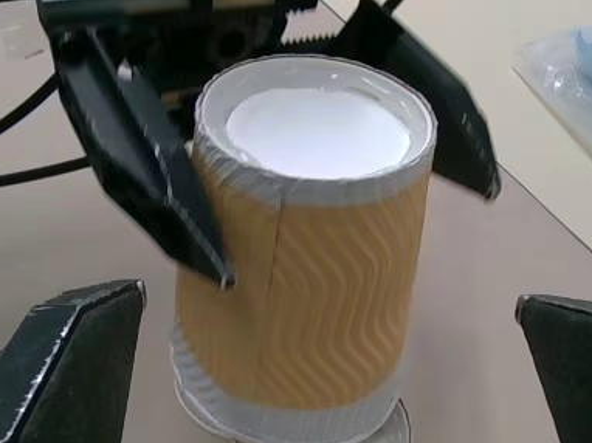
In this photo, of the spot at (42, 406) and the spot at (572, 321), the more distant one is the spot at (572, 321).
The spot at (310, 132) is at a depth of fourteen centimetres.
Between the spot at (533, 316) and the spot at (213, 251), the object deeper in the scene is the spot at (213, 251).
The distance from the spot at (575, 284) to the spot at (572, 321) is twenty-eight centimetres.
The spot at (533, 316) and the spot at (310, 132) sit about six centimetres from each other.
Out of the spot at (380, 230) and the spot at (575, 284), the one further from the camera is the spot at (575, 284).
